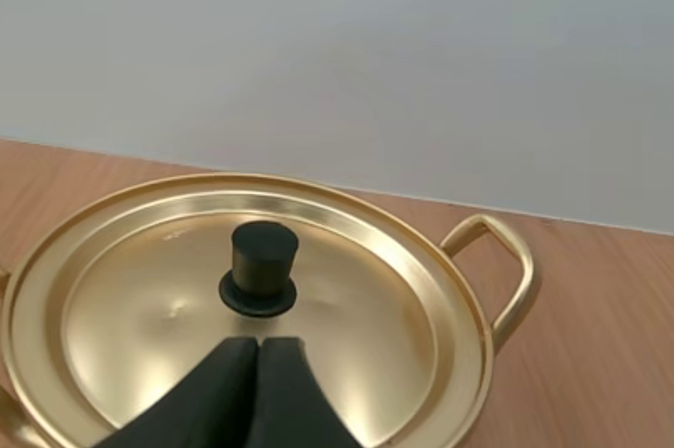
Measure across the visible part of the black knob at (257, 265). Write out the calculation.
Real size ≈ 3.2 cm
Edges: (256, 316), (259, 221)
Apparent size = sqrt((259 - 256)^2 + (316 - 221)^2) = 95 px
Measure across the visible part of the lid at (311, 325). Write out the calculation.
Real size ≈ 16.7 cm
Edges: (6, 302), (491, 340)
Apparent size = sqrt((491 - 6)^2 + (340 - 302)^2) = 486 px
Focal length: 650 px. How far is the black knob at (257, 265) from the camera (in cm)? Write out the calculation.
Depth = focal length * real size / apparent size = 650 * 3.2 / 95 = 21.9 cm
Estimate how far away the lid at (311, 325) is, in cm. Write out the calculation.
Depth = focal length * real size / apparent size = 650 * 16.7 / 486 = 22.3 cm
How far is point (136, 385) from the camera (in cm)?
19.3
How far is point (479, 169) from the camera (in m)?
0.44
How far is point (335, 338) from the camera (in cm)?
22.3
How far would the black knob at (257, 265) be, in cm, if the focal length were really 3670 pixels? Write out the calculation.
Depth = focal length * real size / apparent size = 3670 * 3.2 / 95 = 123.6 cm
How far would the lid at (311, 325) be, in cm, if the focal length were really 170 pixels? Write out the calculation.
Depth = focal length * real size / apparent size = 170 * 16.7 / 486 = 5.8 cm
